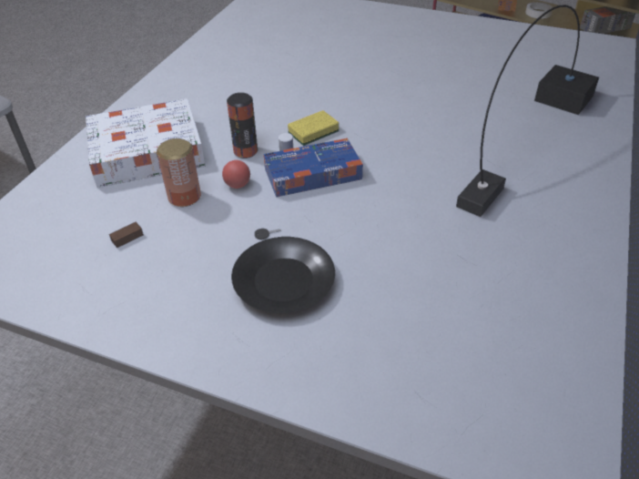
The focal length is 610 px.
How far is the block at (126, 234) from me, looking through this camera? Roughly is fine.
4 feet.
What is the depth value of the plate at (283, 274)? Roughly is fine.
3 feet.
Camera-to-box at (137, 140) range? Roughly is fine.
4 feet.
closest to cam between the point at (636, 416) and the sponge at (313, 127)?
The point at (636, 416).
Estimate depth: the point at (276, 264). Roughly is fine.
4 feet.
Pick the nearer of the point at (238, 18) and the point at (307, 156).
The point at (307, 156).
Camera-to-point at (132, 153) range? Roughly is fine.
4 feet.
